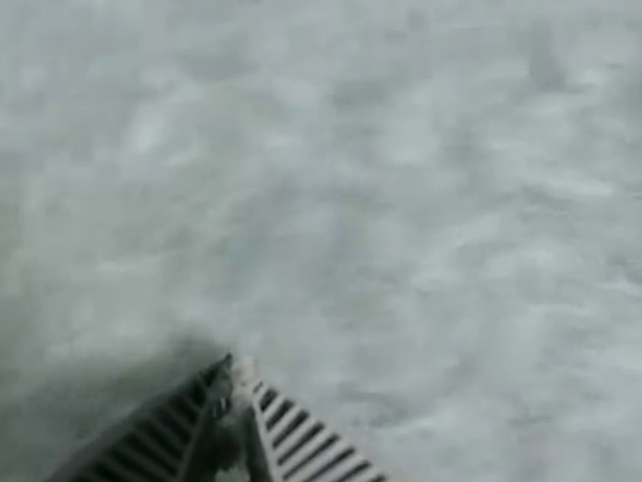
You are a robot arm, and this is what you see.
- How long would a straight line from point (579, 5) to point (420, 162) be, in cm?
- Approx. 4.0 cm.
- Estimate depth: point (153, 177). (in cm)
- Approx. 13.6 cm.
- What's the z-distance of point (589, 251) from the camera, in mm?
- Approx. 127 mm.
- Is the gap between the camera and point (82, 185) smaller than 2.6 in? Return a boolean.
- False
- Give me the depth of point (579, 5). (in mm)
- Approx. 133 mm.
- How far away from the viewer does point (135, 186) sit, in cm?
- Approx. 13.6 cm.
